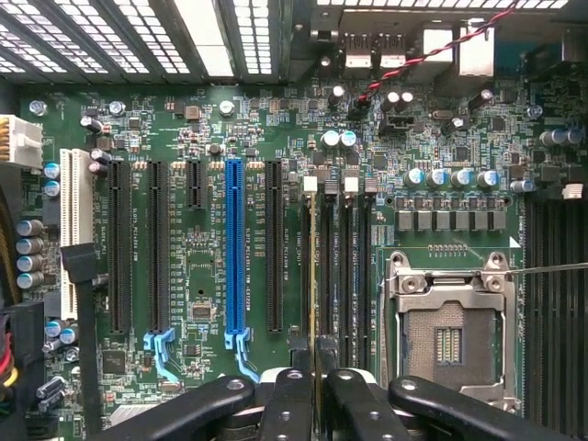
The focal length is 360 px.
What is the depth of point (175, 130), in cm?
19.5
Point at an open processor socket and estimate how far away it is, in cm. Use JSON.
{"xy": [446, 340], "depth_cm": 19.8}
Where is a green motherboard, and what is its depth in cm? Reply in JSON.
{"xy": [211, 119], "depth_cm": 19.6}
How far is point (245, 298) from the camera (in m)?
0.196
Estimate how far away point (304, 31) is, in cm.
17.6
